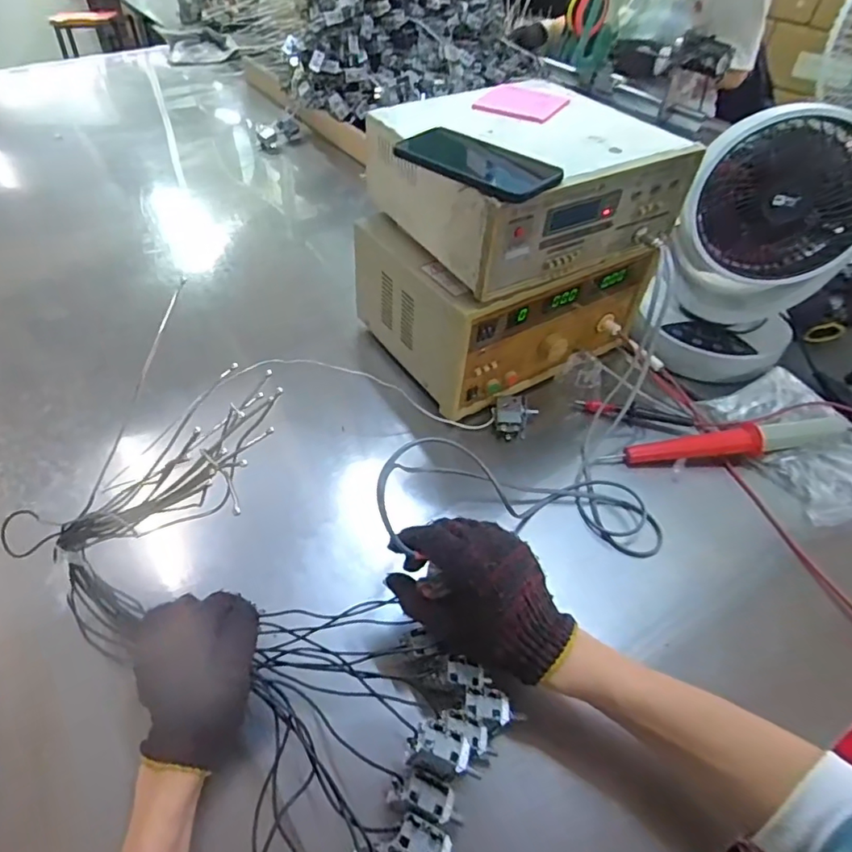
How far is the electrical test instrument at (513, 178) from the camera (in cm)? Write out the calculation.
Edges: (380, 212), (704, 150)
True size ≈ 39.0 cm
Apparent size = sqrt((704 - 380)^2 + (212 - 150)^2) = 330 px
Focal length ≈ 550 px
Depth = focal length * true size / apparent size = 550 * 39.0 / 330 = 65.0 cm
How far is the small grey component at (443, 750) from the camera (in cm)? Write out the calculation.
Edges: (408, 740), (470, 766)
True size ≈ 5.0 cm
Apparent size = sqrt((470 - 408)^2 + (766 - 740)^2) = 67 px
Depth = focal length * true size / apparent size = 550 * 5.0 / 67 = 41.0 cm
